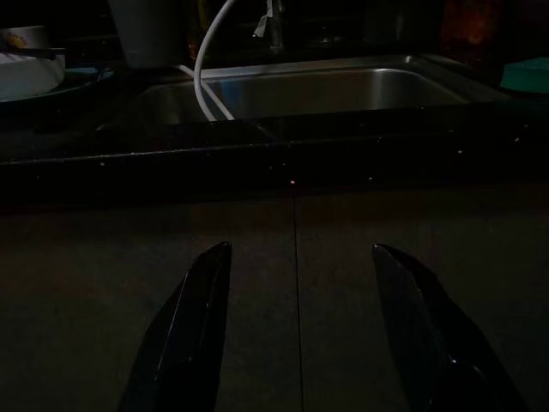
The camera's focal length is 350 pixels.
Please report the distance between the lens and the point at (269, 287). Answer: about 39.4 cm
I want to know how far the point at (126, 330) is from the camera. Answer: about 42.9 cm
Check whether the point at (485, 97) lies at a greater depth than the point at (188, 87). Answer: no
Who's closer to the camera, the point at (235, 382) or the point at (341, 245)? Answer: the point at (341, 245)
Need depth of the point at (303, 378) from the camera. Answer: about 48.8 cm
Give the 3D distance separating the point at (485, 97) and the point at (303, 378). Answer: about 45.1 cm
